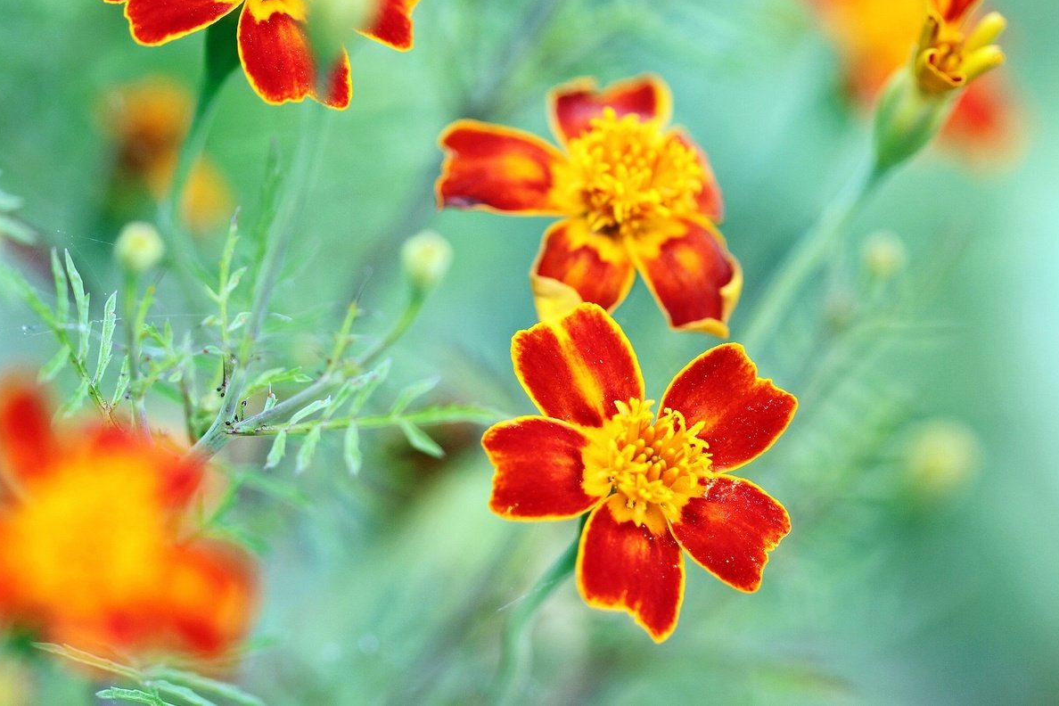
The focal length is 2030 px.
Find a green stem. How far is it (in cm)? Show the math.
Pixel: (806, 258)
Edge pixels: (743, 345), (874, 168)
Apparent size = sqrt((874 - 743)**2 + (345 - 168)**2) = 220 px
True size ~ 1.7 cm
Depth = focal length * true size / apparent size = 2030 * 1.7 / 220 = 15.7 cm
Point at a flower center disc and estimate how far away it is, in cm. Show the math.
Pixel: (634, 173)
Edge pixels: (570, 153), (700, 191)
Apparent size = sqrt((700 - 570)**2 + (191 - 153)**2) = 135 px
True size ~ 1.0 cm
Depth = focal length * true size / apparent size = 2030 * 1.0 / 135 = 15.0 cm
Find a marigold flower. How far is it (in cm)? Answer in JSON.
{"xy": [69, 542], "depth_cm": 15.4}
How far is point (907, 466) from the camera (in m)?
0.204
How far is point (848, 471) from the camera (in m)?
0.195
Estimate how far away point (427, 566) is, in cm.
20.0
